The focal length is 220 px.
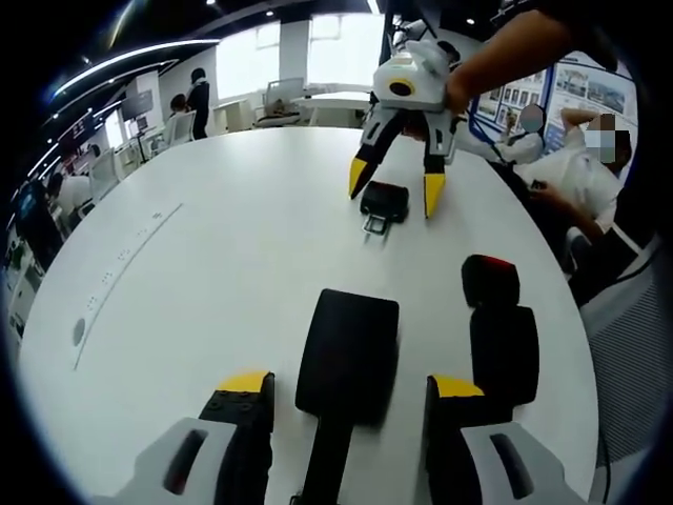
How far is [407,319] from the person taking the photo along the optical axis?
0.162 metres

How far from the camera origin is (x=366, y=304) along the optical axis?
0.434ft

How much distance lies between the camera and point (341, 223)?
0.236 meters

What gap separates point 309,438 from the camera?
0.339 ft

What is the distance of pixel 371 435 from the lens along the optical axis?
10.6 centimetres

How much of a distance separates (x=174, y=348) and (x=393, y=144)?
0.547m

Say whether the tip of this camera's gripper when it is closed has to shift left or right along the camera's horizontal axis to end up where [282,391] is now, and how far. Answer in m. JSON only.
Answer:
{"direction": "left", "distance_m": 0.044}

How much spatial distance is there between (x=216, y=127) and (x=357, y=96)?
9.264ft

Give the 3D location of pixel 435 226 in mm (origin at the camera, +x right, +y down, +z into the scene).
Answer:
(104, -52, 243)

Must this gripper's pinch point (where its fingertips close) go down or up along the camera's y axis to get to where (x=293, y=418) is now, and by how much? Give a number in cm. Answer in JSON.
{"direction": "down", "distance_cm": 3.1}

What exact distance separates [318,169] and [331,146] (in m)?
0.134

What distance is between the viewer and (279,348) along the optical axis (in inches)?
5.60

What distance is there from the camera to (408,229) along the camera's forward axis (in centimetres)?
23.4

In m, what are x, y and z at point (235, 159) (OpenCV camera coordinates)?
(-0.235, -0.235, 0.383)

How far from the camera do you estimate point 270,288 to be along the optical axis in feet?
0.577

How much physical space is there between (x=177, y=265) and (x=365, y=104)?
5.819ft

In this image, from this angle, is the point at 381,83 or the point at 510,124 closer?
the point at 381,83

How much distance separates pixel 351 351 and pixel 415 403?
0.059 m

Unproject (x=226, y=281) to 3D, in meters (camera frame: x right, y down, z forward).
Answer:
(-0.107, 0.009, 0.178)

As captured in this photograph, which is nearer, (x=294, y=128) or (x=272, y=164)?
(x=272, y=164)

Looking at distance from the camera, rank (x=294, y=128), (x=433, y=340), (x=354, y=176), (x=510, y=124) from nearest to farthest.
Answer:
1. (x=433, y=340)
2. (x=354, y=176)
3. (x=294, y=128)
4. (x=510, y=124)

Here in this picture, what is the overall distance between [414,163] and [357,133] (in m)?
0.236

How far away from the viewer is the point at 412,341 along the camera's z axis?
5.90 inches

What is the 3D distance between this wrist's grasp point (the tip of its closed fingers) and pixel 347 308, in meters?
0.039

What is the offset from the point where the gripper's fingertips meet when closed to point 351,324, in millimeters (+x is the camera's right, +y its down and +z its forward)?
(-1, -28, 8)

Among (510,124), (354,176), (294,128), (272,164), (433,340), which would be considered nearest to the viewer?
(433,340)
